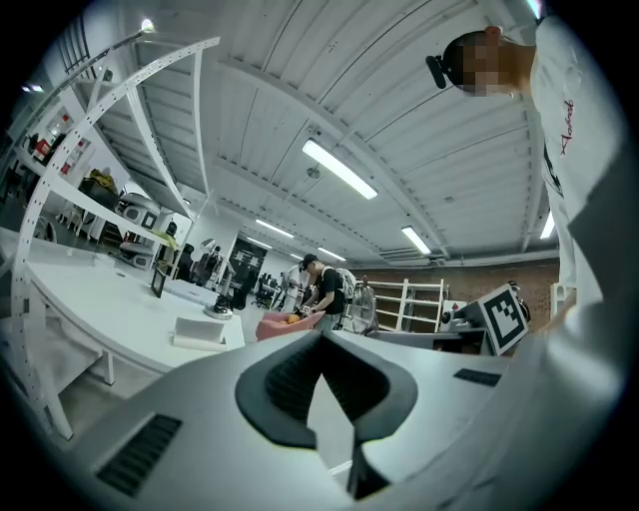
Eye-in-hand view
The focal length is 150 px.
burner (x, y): Not visible.
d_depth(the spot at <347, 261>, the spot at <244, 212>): 0.9 metres.
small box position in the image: <199, 333>
